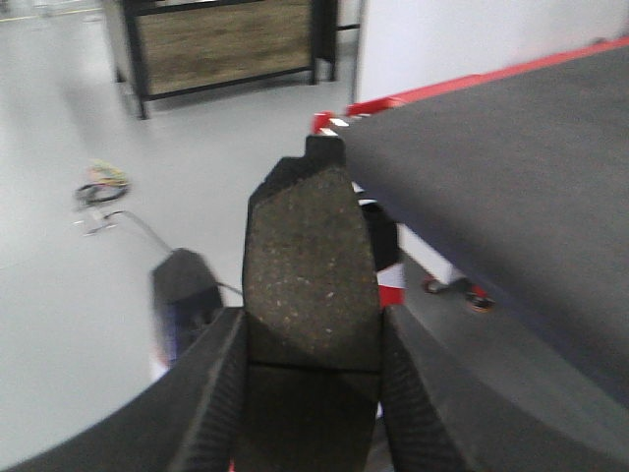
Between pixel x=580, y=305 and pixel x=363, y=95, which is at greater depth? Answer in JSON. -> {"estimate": "pixel x=363, y=95"}
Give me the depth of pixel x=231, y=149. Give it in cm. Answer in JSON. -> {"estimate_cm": 241.0}
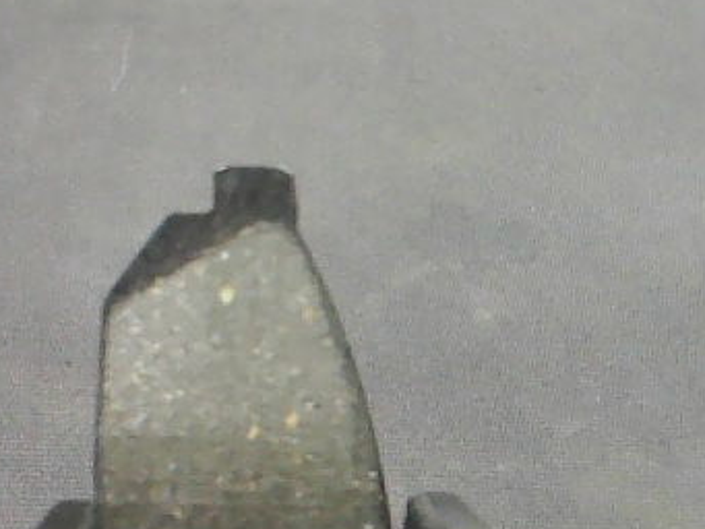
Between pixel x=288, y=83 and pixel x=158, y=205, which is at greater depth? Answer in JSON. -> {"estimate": "pixel x=288, y=83"}
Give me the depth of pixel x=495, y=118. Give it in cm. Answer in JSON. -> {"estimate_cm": 54.4}
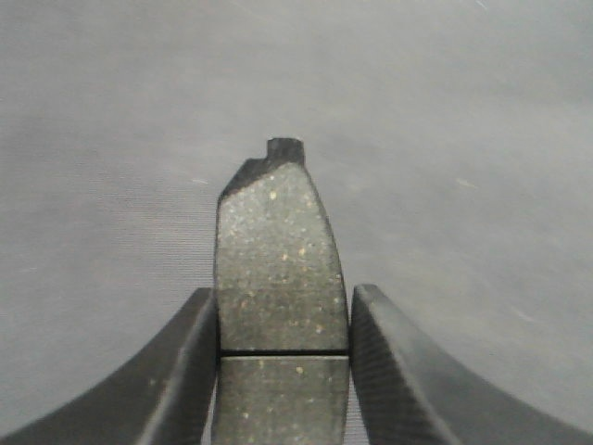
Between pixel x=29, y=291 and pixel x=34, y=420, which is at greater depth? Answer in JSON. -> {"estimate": "pixel x=29, y=291"}
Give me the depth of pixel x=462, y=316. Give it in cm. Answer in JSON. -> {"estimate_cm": 39.2}
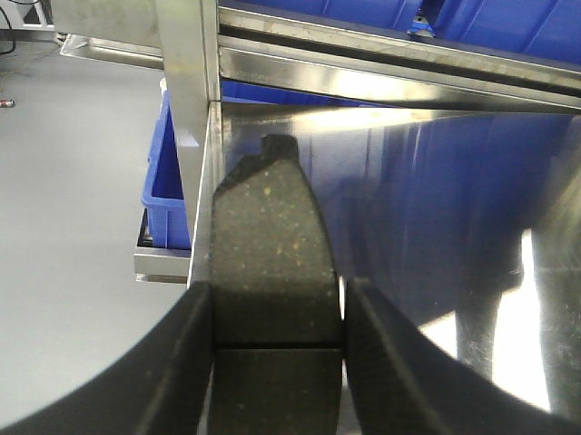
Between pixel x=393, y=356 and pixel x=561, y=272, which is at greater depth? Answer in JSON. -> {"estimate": "pixel x=561, y=272"}
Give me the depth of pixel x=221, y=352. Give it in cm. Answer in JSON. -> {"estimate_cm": 11.0}
